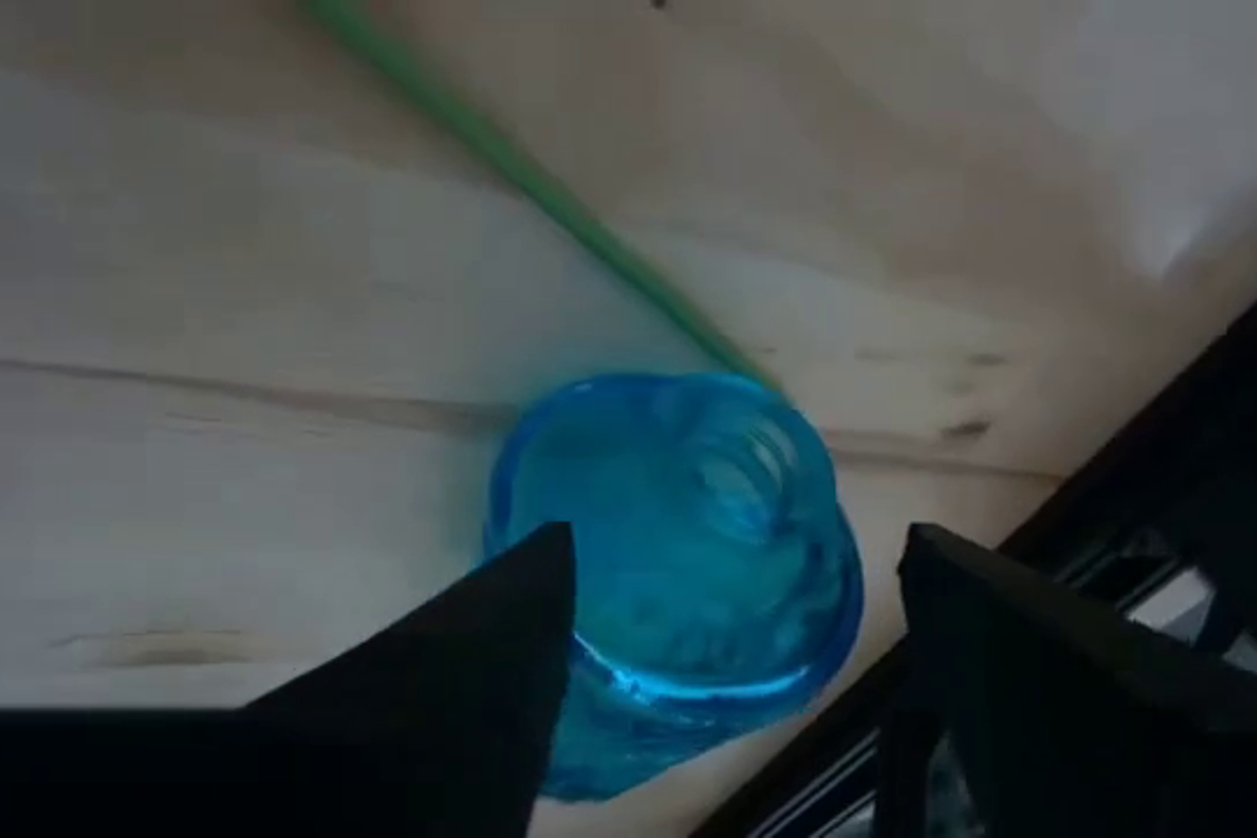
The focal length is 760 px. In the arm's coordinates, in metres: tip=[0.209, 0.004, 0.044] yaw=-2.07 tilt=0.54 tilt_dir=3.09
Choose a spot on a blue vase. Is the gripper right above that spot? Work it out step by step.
Blue vase: pixel (676, 462)
Where the gripper would land: (661, 315)
Gap right in the picture ≈ -0.004 m
Gap up in the picture ≈ -0.011 m
Picture right, in the arm's axes = (cos(yaw), sin(yaw)) = (cos(-2.07), sin(-2.07)) = (-0.479, -0.878)
Picture up, in the arm's axes = (-sin(yaw), cos(yaw)) = (0.878, -0.479)
Move = gap right × picture right + gap up × picture up = -0.004 × (-0.479, -0.878) + (-0.011) × (0.878, -0.479) = (-0.008, 0.009) m
Goal = tip + move = (0.209, 0.004) + (-0.008, 0.009) = (0.201, 0.013) m
Distance to move = √((-0.008)² + 0.009²) = 0.012 m
Lined up (within 0.02 m)? 0.012 < 0.02, so yes
